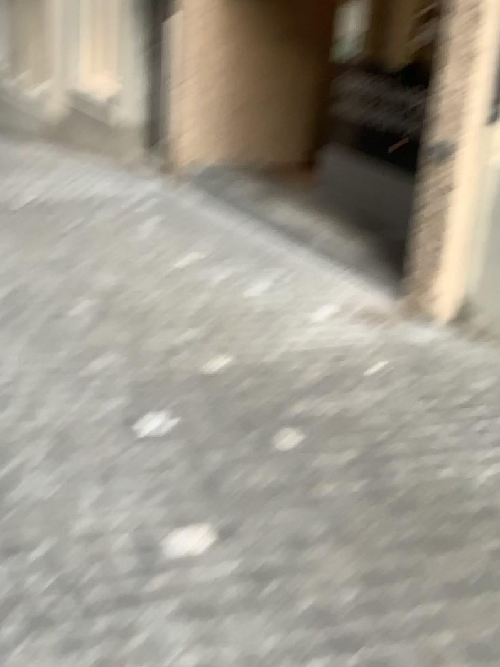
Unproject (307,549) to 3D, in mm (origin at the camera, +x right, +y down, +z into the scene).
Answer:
(152, 572, 2653)

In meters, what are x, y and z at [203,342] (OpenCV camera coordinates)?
(-0.20, 0.04, 4.29)

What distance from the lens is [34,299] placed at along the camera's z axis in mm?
4773

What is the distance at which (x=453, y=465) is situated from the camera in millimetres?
3226

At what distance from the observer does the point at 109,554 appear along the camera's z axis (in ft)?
8.47

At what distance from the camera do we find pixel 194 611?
2.36 m

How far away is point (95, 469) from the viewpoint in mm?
3056

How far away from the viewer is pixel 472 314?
15.0ft

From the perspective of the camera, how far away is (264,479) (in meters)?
3.05

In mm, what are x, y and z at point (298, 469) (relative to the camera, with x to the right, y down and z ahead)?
(150, 425, 3133)

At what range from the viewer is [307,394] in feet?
12.4

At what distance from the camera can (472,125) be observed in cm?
438
